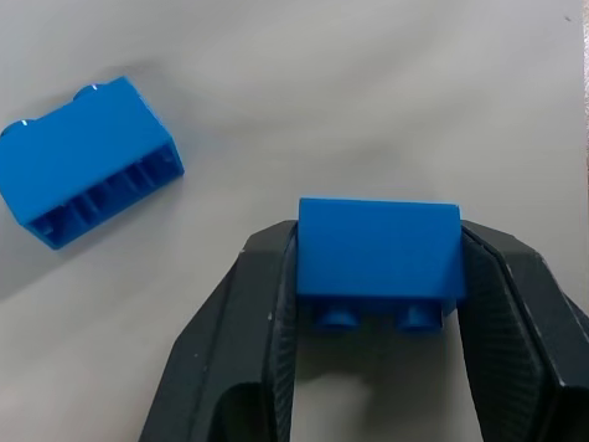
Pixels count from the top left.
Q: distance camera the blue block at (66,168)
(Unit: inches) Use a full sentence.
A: Along the camera's viewing axis, the blue block at (66,168) is 4 in out.
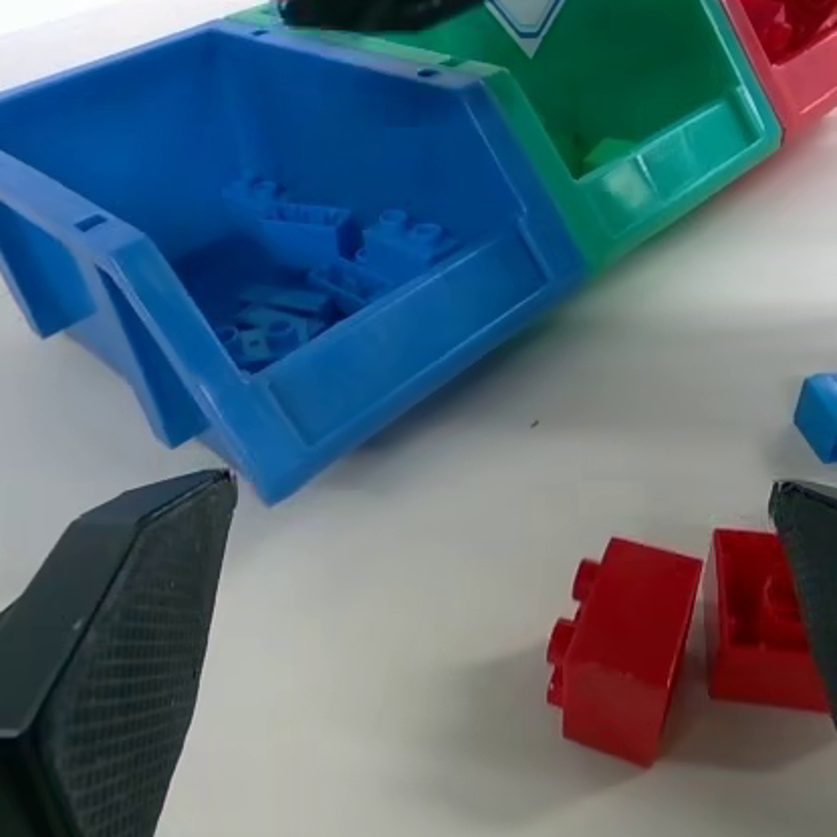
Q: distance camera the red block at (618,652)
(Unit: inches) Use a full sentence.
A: Along the camera's viewing axis, the red block at (618,652) is 6 in out.
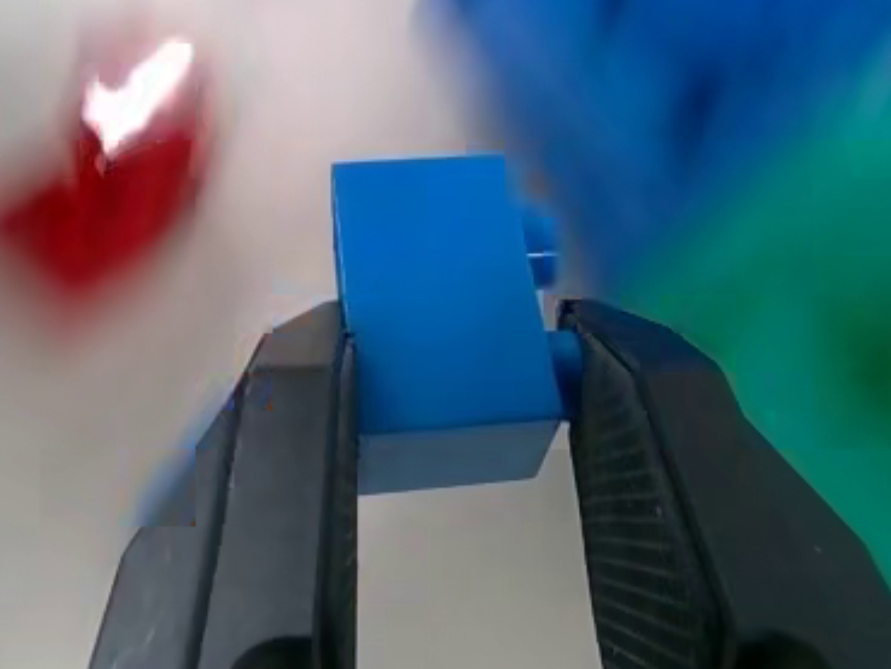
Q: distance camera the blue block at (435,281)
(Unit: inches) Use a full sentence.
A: Along the camera's viewing axis, the blue block at (435,281) is 4 in out.
